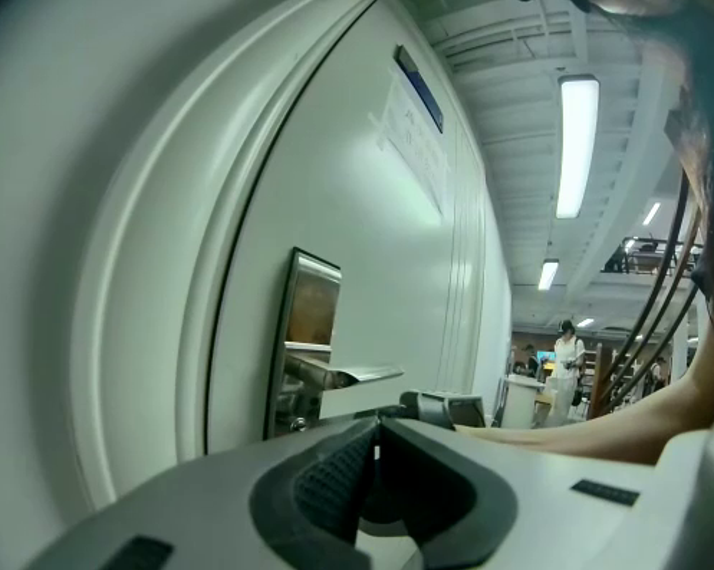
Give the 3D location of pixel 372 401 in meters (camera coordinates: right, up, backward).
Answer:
(0.024, -0.193, -0.327)

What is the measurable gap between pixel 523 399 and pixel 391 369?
275.4 cm

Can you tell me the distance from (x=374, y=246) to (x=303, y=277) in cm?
14.7

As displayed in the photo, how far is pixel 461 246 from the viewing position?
708mm

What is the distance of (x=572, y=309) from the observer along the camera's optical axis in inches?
129.80

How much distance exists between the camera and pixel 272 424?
0.189m

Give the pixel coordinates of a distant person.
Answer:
(568, 352)

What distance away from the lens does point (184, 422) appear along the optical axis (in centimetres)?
13.5

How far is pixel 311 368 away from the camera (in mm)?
201

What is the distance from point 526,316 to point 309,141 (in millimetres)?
4934

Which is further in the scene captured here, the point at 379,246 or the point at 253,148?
the point at 379,246

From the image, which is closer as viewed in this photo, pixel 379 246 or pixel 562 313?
pixel 379 246

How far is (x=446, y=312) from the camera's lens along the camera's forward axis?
0.588 meters

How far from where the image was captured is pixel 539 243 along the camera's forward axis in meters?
2.223

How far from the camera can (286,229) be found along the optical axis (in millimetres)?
227

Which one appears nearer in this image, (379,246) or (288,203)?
(288,203)

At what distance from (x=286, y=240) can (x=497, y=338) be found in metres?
2.122

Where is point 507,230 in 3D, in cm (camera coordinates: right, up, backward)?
(175.2, 69.4, -221.9)
